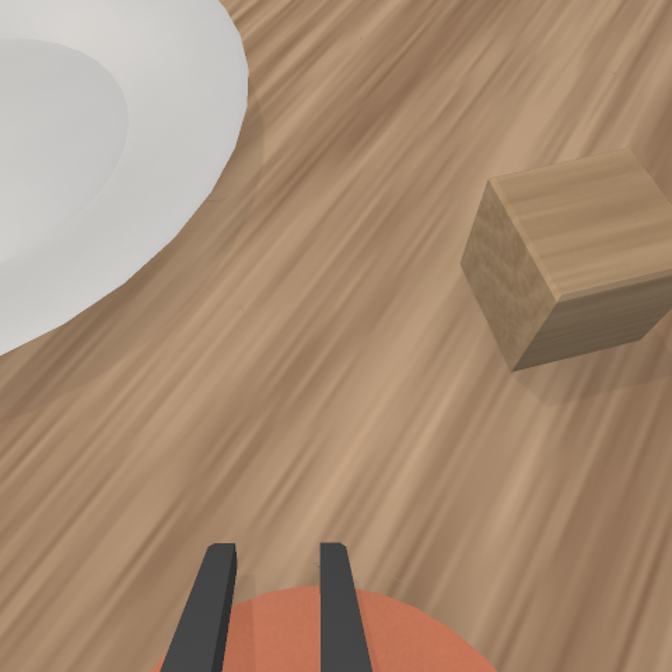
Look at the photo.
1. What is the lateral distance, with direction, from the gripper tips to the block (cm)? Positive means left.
-6.7
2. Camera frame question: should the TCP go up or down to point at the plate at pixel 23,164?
up
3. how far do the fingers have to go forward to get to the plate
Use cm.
11.3
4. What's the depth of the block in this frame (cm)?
12.8
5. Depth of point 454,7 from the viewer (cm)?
23.8
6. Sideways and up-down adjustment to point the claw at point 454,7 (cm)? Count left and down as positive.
[-6.5, -11.9]
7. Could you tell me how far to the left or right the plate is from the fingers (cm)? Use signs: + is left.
9.7
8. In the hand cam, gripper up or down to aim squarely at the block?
up
